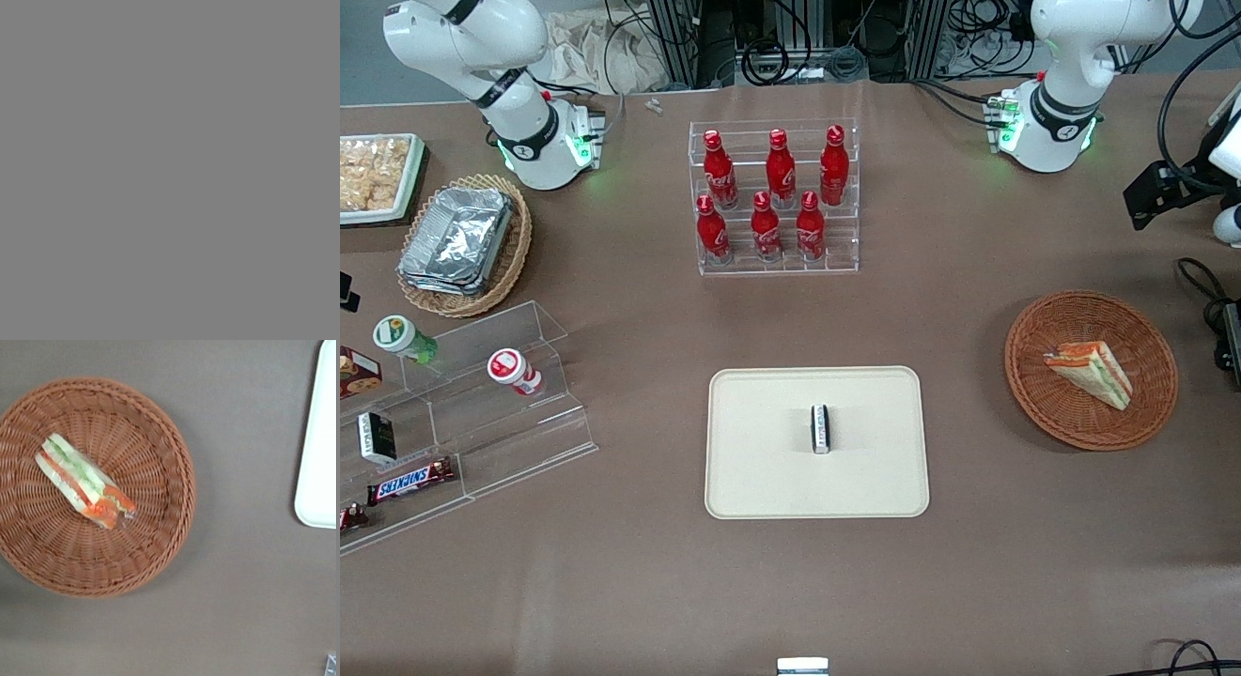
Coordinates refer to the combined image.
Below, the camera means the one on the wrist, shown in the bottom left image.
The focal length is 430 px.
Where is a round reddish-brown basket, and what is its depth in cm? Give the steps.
Location: (31, 553)
Opposite edges: (78, 378), (93, 597)
Apparent size = sqrt((93 - 78)^2 + (597 - 378)^2) = 220 px
True size ≈ 29.3 cm
Distance = focal length * true size / apparent size = 430 * 29.3 / 220 = 57.3 cm
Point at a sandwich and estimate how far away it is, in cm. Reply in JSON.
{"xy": [84, 482], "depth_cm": 52.0}
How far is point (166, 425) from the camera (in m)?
0.547
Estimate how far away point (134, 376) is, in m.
0.589
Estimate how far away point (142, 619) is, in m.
0.675
